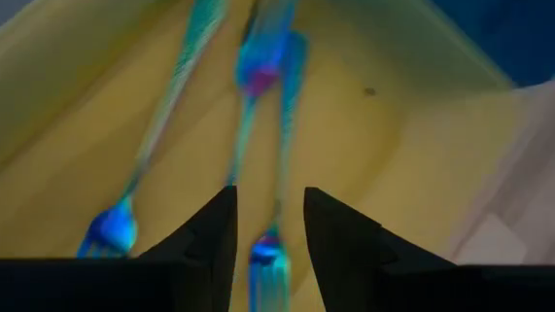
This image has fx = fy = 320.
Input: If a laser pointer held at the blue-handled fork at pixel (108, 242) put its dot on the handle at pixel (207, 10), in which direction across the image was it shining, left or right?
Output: right
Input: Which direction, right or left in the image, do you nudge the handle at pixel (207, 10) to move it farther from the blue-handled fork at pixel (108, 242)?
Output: right
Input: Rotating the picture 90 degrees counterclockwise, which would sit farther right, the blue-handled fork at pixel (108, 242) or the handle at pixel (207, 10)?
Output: the blue-handled fork
